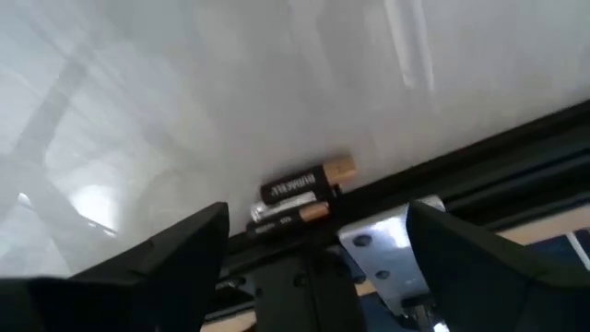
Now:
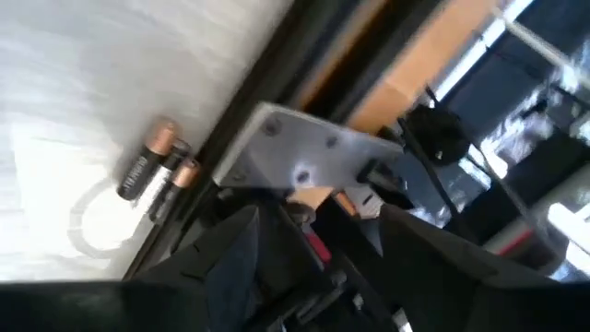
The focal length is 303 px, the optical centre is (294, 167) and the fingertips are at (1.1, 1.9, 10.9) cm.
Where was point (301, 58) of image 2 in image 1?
[476, 185]
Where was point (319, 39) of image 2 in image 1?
[495, 181]
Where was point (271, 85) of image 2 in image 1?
[446, 187]
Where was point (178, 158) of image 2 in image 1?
[333, 194]
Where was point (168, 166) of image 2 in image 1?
[319, 196]
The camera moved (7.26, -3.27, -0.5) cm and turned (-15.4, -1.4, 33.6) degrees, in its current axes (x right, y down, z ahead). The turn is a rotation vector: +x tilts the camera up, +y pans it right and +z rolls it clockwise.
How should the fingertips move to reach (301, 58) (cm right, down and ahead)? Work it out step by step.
Match in image 1: (476, 185)
Lens distortion: small
Corrected for the turn = (476, 185) rotated by (15.4, 1.4, -33.6) degrees = (452, -10)
Disparity in x = 452 − 301 = 151 px
Pixels from centre = 452 − 294 = 158 px
Depth = (focal length × move right − pixels from centre × move ahead) / disparity = (303 × 7.26 − 158 × (-0.5)) / 151 = (2199.78 − (-79)) / 151 = 2278.78 / 151 = 15.1 cm
Right of the camera = (x − centre x) × depth / focal length = (301 − 294) × 15.1 / 303 = 0.3 cm
Down from the camera = (y − centre y) × depth / focal length = (58 − 167) × 15.1 / 303 = -5.4 cm
Offset = (right, down, depth) − fingertips = (0.3, -5.4, 15.1) − (1.1, 1.9, 10.9) = (-0.8, -7.3, 4.2) cm
Is that point where the fingertips would close? no
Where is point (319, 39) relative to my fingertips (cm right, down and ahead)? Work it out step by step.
Match in image 1: (495, 181)
Lens distortion: small
Corrected for the turn = (495, 181) rotated by (15.4, 1.4, -33.6) degrees = (469, -26)
Disparity in x = 469 − 319 = 150 px
Pixels from centre = 469 − 294 = 175 px
Depth = (focal length × move right − pixels from centre × move ahead) / disparity = (303 × 7.26 − 175 × (-0.5)) / 150 = (2199.78 − (-87.5)) / 150 = 2287.28 / 150 = 15.2 cm
Right of the camera = (x − centre x) × depth / focal length = (319 − 294) × 15.2 / 303 = 1.3 cm
Down from the camera = (y − centre y) × depth / focal length = (39 − 167) × 15.2 / 303 = -6.4 cm
Offset = (right, down, depth) − fingertips = (1.3, -6.4, 15.2) − (1.1, 1.9, 10.9) = (0.2, -8.3, 4.3) cm
Is that point where the fingertips would close? no
